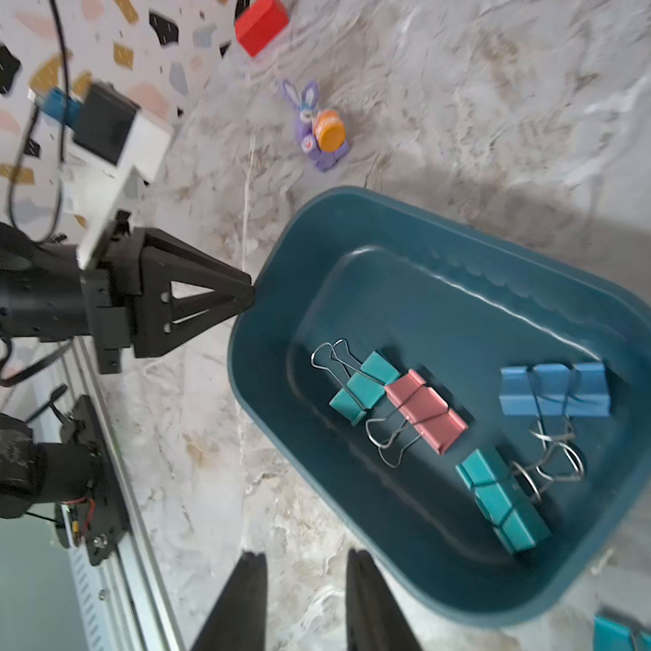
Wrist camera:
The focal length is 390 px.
What advance is still needed to bring the fingertips level with the pink clip at (x=414, y=397)? Tell me briefly.
I'd say 0.158 m.
Before grasping the teal clip at (x=514, y=518), should you move the gripper right? Write 1 for yes and 0 for no.
1
In the gripper frame, how far must I translate up or down so I'm aligned with the small purple toy at (x=320, y=127)? Tell me briefly.
The small purple toy at (x=320, y=127) is 0.095 m up.
